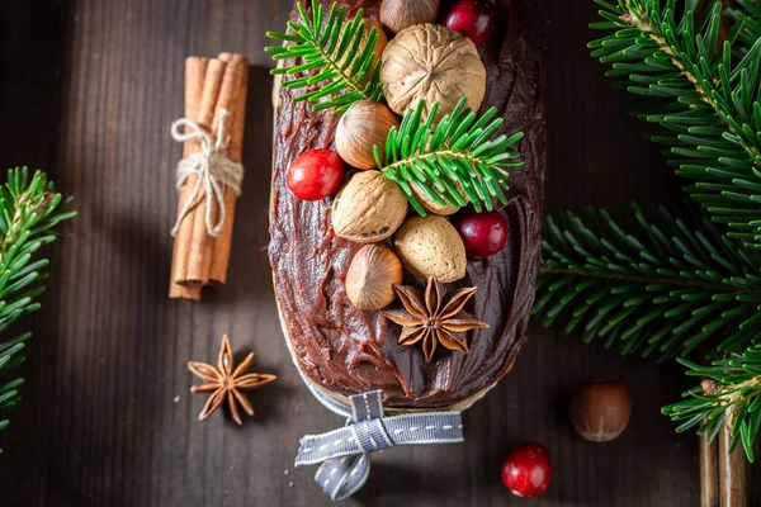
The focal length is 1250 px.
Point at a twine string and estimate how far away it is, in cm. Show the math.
Position in the image: (207, 171)
Endpoints: (212, 236), (217, 110)
Apparent span = √((217 - 212)² + (236 - 110)²) = 126 px
True span ≈ 4.4 cm
Depth = focal length · true span / apparent span = 1250 · 4.4 / 126 = 43.7 cm
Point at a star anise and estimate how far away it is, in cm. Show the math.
Position in the image: (434, 317)
Endpoints: (383, 312), (487, 326)
Apparent span = √((487 - 383)² + (326 - 312)²) = 105 px
True span ≈ 3.0 cm
Depth = focal length · true span / apparent span = 1250 · 3.0 / 105 = 35.7 cm
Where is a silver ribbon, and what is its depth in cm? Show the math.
Position in the image: (368, 440)
Endpoints: (296, 463), (458, 412)
Apparent span = √((458 - 296)² + (463 - 412)²) = 170 px
True span ≈ 5.2 cm
Depth = focal length · true span / apparent span = 1250 · 5.2 / 170 = 38.2 cm
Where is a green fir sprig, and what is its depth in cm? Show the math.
Position in the image: (450, 157)
Endpoints: (374, 152), (521, 162)
Apparent span = √((521 - 374)² + (162 - 152)²) = 147 px
True span ≈ 3.8 cm
Depth = focal length · true span / apparent span = 1250 · 3.8 / 147 = 32.3 cm
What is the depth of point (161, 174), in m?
0.444
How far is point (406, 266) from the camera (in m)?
0.357
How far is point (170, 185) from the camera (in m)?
0.444
